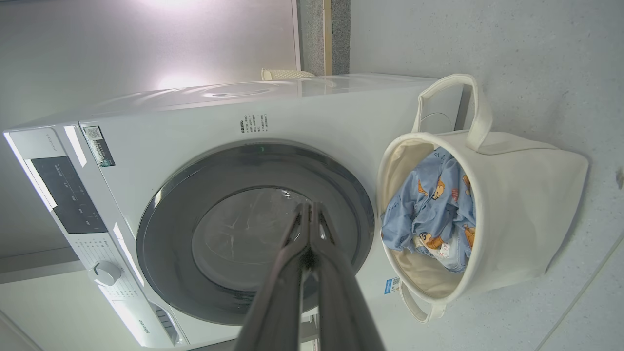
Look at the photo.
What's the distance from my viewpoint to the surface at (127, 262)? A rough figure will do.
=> 50 centimeters
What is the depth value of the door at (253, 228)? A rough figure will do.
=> 53 centimeters
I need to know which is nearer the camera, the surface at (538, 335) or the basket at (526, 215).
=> the basket at (526, 215)
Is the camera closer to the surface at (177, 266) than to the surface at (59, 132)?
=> no
